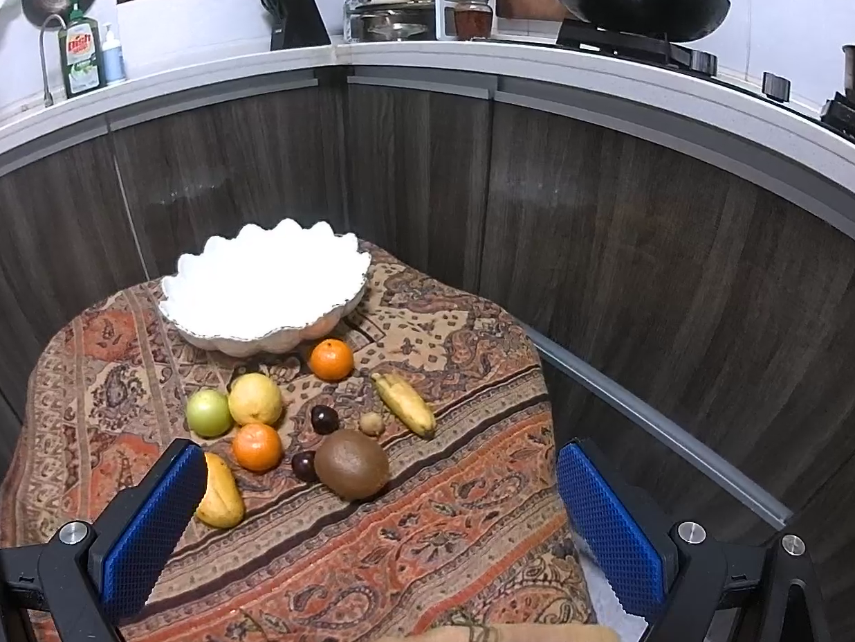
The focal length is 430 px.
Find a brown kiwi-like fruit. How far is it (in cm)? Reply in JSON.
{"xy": [353, 466], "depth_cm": 33.1}
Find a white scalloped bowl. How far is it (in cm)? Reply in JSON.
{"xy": [257, 291], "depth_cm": 60.7}
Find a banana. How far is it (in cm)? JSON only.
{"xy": [400, 397], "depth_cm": 41.6}
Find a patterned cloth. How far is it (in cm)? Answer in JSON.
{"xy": [442, 584], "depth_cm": 26.1}
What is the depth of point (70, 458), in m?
0.36
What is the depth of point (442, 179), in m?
0.63
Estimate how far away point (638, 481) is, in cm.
50.9
